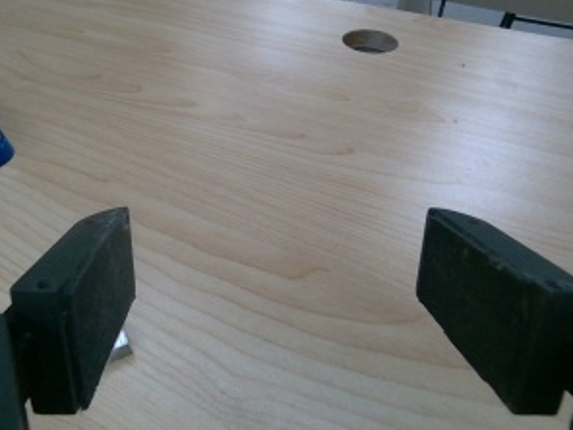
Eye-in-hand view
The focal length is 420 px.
### Of the spot at pixel (126, 140) and the spot at pixel (219, 14), which one is farther from the camera? Answer in a sentence.
The spot at pixel (219, 14) is the more distant one.

### Estimate how far from the lens the spot at pixel (169, 417) is. Give it in centimetres. Tell me briefly.
About 15.5 centimeters.

### Tell me the distance from the viewpoint to the spot at pixel (175, 14). Give it in centimetres. Tell me briefly.
Roughly 41.2 centimeters.

### Need depth of the spot at pixel (49, 239) from the camera. Give it in centimetres. Tell me briefly.
20.8 centimeters.

